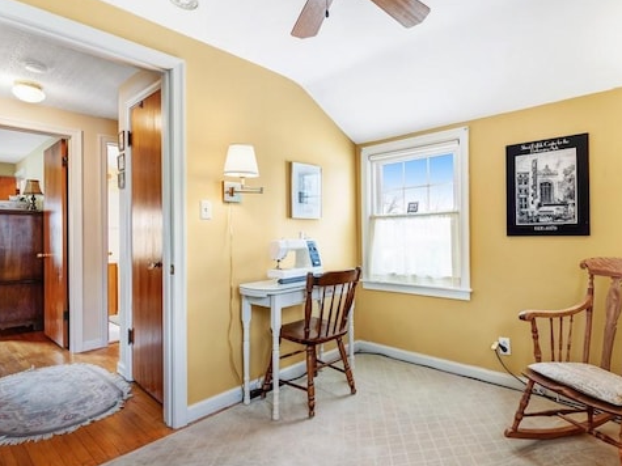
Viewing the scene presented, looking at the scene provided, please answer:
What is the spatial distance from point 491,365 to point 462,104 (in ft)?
6.29

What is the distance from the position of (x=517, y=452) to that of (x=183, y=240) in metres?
2.12

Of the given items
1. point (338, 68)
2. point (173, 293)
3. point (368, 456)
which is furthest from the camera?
point (338, 68)

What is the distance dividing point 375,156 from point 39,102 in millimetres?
2975

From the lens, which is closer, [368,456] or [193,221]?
[368,456]

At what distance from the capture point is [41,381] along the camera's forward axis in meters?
3.08

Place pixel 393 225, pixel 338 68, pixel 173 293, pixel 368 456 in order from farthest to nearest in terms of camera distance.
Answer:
1. pixel 393 225
2. pixel 338 68
3. pixel 173 293
4. pixel 368 456

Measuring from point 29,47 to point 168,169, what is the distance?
119 centimetres

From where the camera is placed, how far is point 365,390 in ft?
8.67

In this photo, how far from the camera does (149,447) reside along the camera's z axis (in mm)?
2098

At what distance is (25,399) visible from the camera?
276 cm

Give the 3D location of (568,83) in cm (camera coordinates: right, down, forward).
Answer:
(160, -93, 222)

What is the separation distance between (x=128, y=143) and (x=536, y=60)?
111 inches

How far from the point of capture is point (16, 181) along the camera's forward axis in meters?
6.29

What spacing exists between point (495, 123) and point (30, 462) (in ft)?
11.1

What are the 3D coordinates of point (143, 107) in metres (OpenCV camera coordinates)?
(-1.14, -0.87, 2.75)

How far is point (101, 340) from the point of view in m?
3.98

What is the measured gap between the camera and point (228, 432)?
7.18 ft

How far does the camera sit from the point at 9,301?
15.3 feet

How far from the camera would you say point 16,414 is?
8.41 ft

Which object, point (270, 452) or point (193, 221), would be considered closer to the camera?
point (270, 452)

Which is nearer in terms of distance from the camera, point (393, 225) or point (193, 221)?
point (193, 221)

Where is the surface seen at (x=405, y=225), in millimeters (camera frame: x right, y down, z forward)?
(816, -63, 3198)
